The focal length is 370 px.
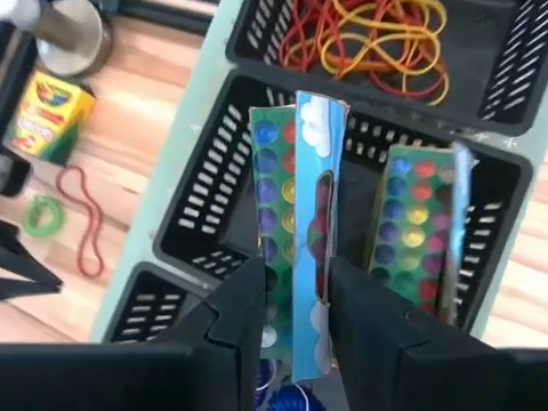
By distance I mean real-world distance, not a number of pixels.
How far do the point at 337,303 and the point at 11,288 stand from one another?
25.6 cm

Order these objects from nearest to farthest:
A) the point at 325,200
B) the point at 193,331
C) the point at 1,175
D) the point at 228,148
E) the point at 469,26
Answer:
the point at 193,331 → the point at 325,200 → the point at 228,148 → the point at 469,26 → the point at 1,175

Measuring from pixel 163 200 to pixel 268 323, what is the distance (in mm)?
172

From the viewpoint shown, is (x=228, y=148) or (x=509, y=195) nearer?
(x=509, y=195)

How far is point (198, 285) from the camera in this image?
192mm

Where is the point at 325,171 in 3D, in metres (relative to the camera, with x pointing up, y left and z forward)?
(0.009, -0.013, 0.095)

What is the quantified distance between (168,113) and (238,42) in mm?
256

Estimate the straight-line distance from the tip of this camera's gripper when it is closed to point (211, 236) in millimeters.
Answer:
129

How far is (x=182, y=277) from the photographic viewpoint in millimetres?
190

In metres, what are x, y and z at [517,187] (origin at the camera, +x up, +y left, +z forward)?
(0.008, -0.108, 0.165)

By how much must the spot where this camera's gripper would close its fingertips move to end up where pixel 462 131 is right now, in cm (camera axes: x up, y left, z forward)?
(5.4, -8.1, 6.7)

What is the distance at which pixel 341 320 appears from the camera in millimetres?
88

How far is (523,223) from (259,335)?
1.143 ft

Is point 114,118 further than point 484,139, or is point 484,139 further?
point 114,118

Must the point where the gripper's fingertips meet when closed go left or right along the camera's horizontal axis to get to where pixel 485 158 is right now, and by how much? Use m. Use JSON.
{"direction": "right", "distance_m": 0.088}

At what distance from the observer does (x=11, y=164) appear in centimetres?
29.4

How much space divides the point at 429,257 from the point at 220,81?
19.3 cm

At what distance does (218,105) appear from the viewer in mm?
198

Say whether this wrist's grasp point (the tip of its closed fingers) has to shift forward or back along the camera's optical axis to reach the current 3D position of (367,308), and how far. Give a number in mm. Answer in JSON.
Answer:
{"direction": "back", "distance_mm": 36}

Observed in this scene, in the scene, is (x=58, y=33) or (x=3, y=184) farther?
(x=58, y=33)

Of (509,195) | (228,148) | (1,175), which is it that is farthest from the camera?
(1,175)

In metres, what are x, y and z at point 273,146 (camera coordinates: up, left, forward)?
(0.017, 0.000, 0.104)

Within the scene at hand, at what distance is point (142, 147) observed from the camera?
43.4 cm

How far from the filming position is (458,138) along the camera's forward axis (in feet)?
0.564

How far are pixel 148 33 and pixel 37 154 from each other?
20.0 centimetres

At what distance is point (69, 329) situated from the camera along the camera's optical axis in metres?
0.422

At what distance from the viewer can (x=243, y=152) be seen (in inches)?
9.17
